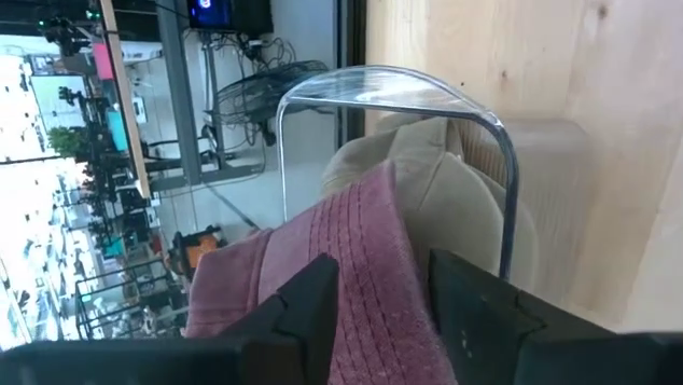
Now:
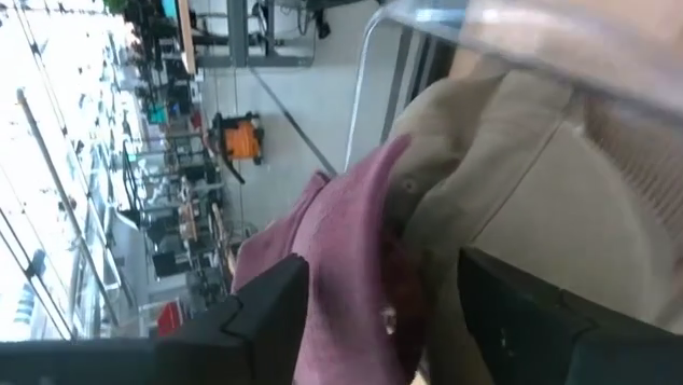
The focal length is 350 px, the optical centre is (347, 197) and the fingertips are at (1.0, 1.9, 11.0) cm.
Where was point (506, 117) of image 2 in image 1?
[405, 157]
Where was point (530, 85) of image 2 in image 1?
[416, 132]
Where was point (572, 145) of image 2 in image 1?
[455, 168]
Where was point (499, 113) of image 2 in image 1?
[399, 156]
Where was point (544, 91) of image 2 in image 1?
[427, 134]
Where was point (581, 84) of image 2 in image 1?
[452, 123]
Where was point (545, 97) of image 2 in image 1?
[429, 138]
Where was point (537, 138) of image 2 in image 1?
[429, 168]
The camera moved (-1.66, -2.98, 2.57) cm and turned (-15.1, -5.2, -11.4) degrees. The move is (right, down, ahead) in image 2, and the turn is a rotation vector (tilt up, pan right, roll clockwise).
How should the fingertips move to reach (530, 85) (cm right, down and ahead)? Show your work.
Same point in image 1: (416, 132)
Lens distortion: small
Corrected for the turn = (416, 132) rotated by (15.1, 5.2, 11.4) degrees = (480, 47)
Disparity in x = 480 − 530 = -50 px
Pixels from centre = 480 − 347 = 133 px
Depth = (focal length × move right − pixels from centre × move ahead) ÷ disparity = (350 × (-1.66) − 133 × 2.57) ÷ (-50) = (-581 − 341.81) ÷ (-50) = -922.81 ÷ (-50) = 18.5 cm
Right of the camera ≈ 9.8 cm
Down from the camera ≈ -6.0 cm
Offset = (right, down, depth) − fingertips = (9.8, -6.0, 18.5) − (1.0, 1.9, 11.0) = (8.8, -7.9, 7.5) cm
Between the fingers? no
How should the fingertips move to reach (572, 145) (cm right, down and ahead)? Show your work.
Same point in image 1: (455, 168)
Lens distortion: small
Corrected for the turn = (455, 168) rotated by (15.1, 5.2, 11.4) degrees = (511, 97)
Disparity in x = 511 − 572 = -61 px
Pixels from centre = 511 − 347 = 164 px
Depth = (focal length × move right − pixels from centre × move ahead) ÷ disparity = (350 × (-1.66) − 164 × 2.57) ÷ (-61) = (-581 − 421.48) ÷ (-61) = -1002.48 ÷ (-61) = 16.4 cm
Right of the camera ≈ 10.7 cm
Down from the camera ≈ -2.5 cm
Offset = (right, down, depth) − fingertips = (10.7, -2.5, 16.4) − (1.0, 1.9, 11.0) = (9.7, -4.4, 5.4) cm
Between the fingers? no
